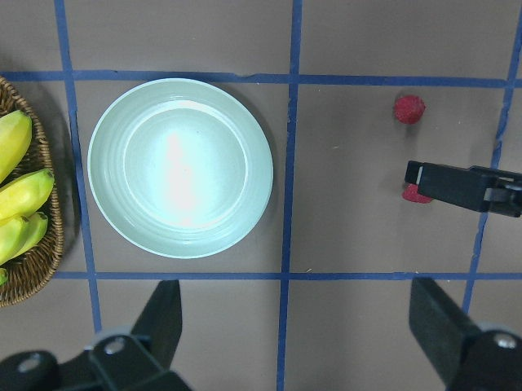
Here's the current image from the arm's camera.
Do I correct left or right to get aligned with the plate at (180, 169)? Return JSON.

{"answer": "left"}

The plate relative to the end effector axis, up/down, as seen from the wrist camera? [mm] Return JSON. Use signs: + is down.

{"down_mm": -11}

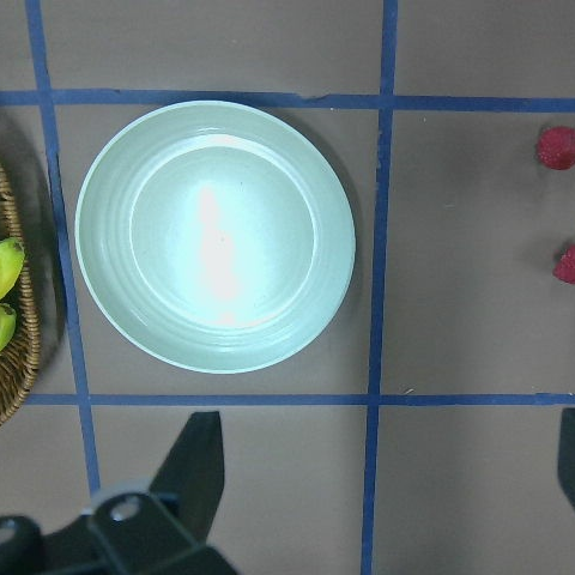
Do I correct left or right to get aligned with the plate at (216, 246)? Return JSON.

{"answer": "left"}

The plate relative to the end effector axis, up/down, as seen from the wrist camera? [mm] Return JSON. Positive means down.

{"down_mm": -14}

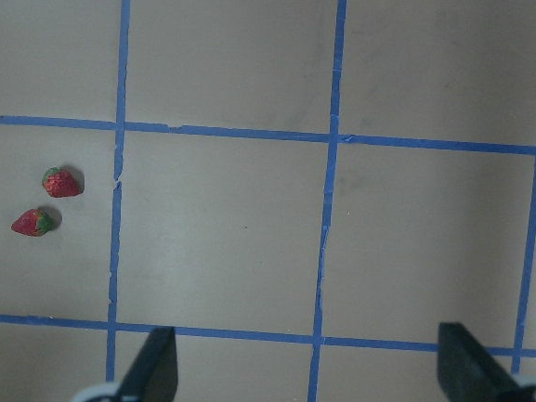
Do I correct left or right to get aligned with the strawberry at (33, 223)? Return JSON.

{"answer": "left"}

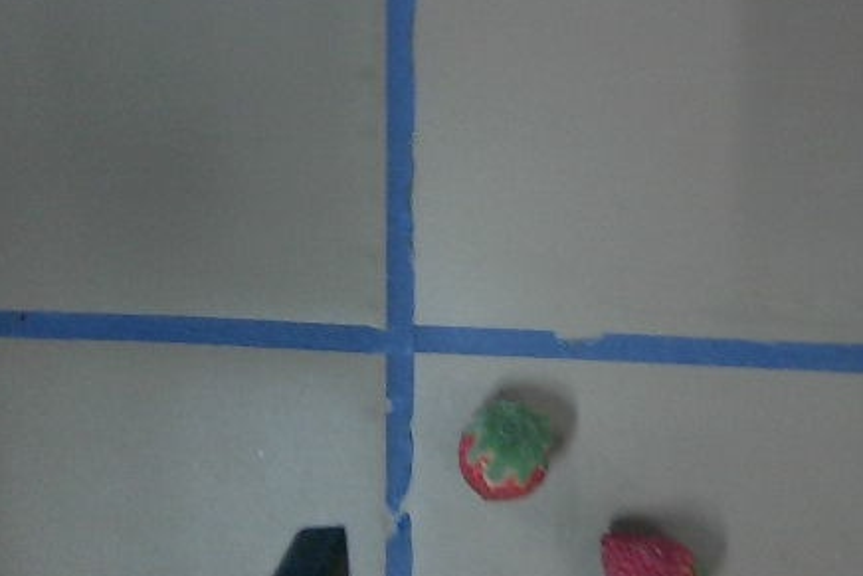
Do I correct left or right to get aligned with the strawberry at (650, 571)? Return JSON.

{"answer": "right"}

